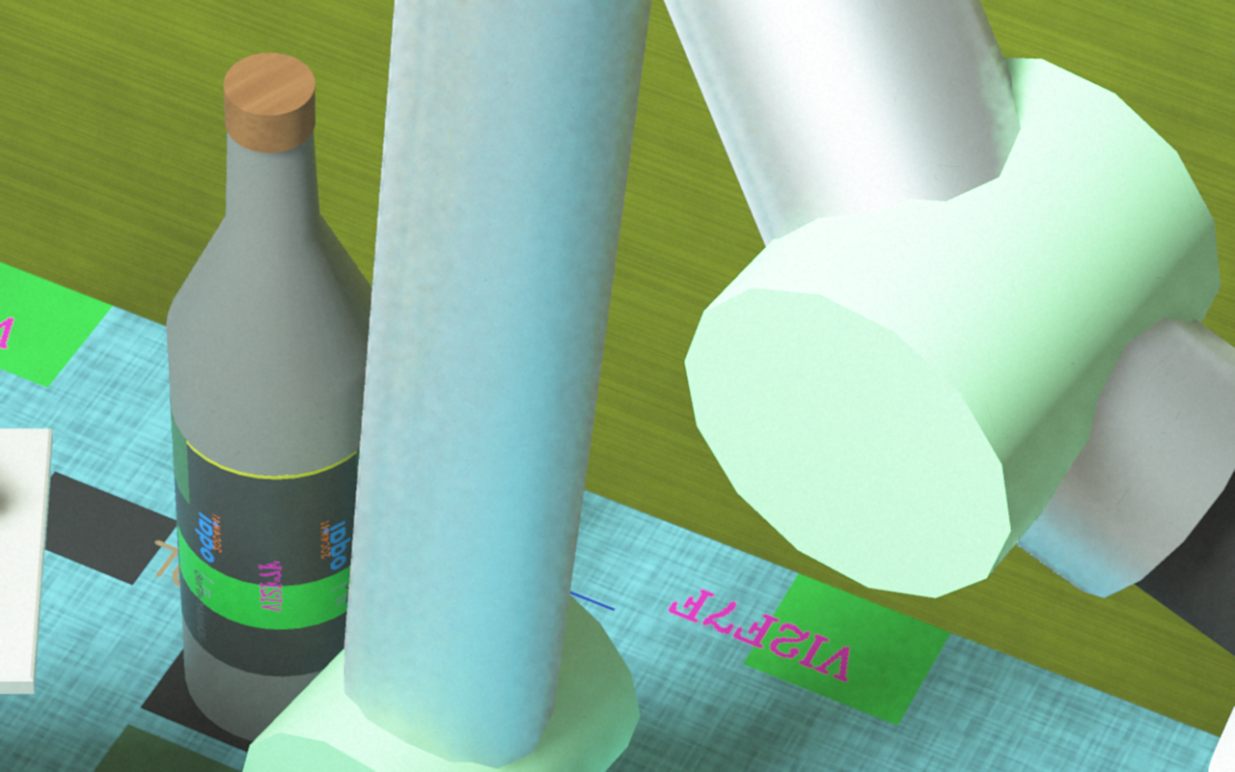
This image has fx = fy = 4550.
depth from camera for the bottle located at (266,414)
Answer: 156 cm
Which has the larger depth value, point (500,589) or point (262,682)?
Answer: point (262,682)
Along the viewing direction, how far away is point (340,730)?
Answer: 150 cm
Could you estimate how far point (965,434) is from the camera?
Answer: 108 cm
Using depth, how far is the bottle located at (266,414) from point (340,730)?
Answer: 12 cm
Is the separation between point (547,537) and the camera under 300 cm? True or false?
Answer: true
